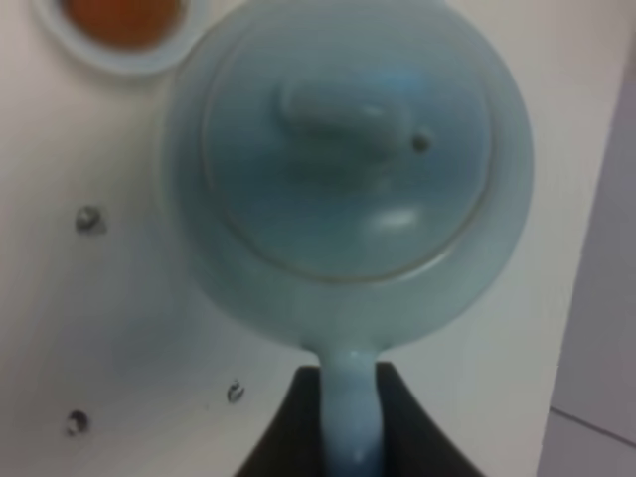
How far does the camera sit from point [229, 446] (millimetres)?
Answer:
308
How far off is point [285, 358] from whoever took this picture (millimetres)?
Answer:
312
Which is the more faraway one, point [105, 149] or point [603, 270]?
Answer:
point [603, 270]
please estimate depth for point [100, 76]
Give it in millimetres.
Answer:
226
